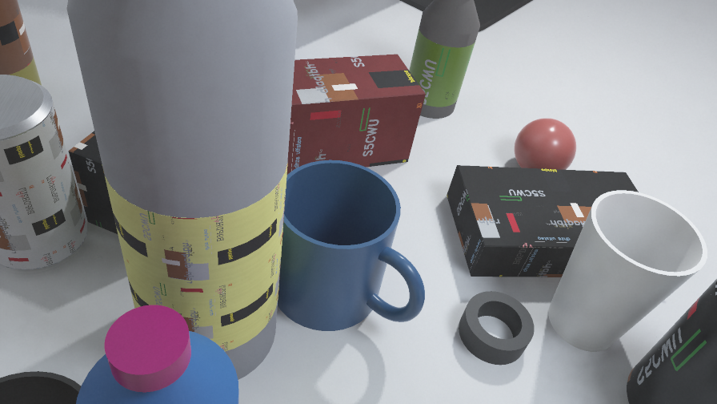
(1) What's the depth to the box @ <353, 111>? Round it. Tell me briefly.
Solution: The distance between the lens and the box @ <353, 111> is 48cm.
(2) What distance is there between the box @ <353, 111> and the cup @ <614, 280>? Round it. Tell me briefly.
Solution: As the crow flies, the box @ <353, 111> to the cup @ <614, 280> is 24cm.
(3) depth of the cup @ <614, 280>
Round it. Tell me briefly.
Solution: From the viewpoint of this photo, the cup @ <614, 280> is 36cm away.
